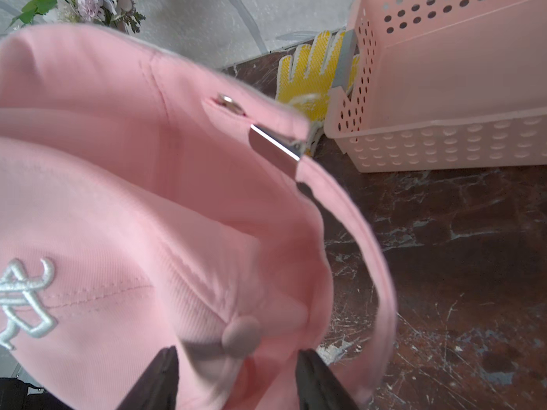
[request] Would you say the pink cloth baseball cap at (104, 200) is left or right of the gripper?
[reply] left
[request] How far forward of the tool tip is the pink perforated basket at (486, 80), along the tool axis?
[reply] 9.5 inches
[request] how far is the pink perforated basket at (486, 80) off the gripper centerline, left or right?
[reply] 10.2 inches to the right
